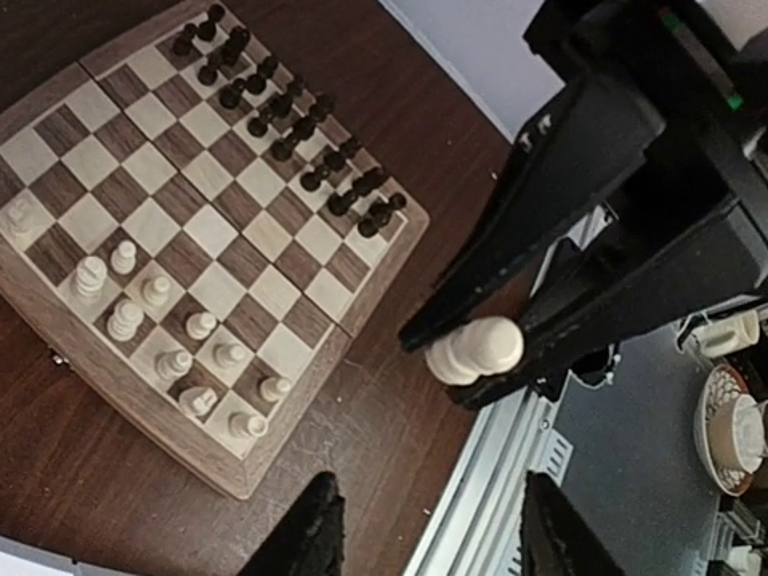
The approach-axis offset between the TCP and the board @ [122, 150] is 0.25m.
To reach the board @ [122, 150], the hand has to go left.
